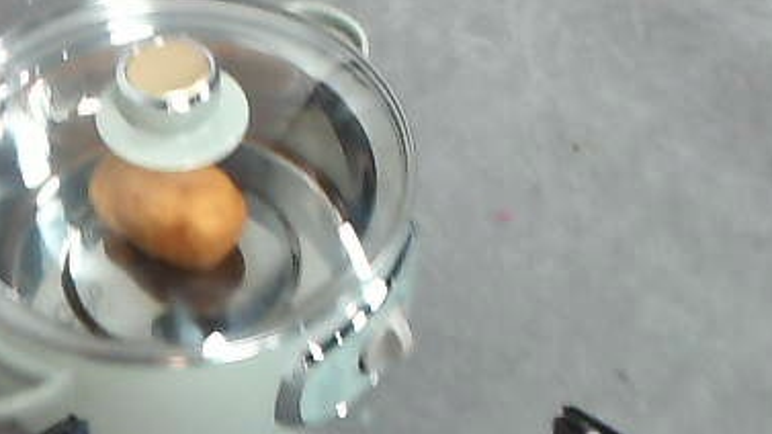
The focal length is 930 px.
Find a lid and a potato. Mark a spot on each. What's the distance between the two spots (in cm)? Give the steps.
Lid: at (158, 80), depth ≈ 40.9 cm
Potato: at (181, 218), depth ≈ 50.4 cm
Difference in the image plane ≈ 5.7 cm
Depth difference = 50.4 - 40.9 = 9.5 cm
Straight-line distance = sqrt(difference in the image plane^2 + depth difference^2) = sqrt(5.7^2 + 9.5^2) = 11.1 cm
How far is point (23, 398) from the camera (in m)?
0.398
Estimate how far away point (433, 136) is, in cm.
65.9
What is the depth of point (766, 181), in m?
0.651
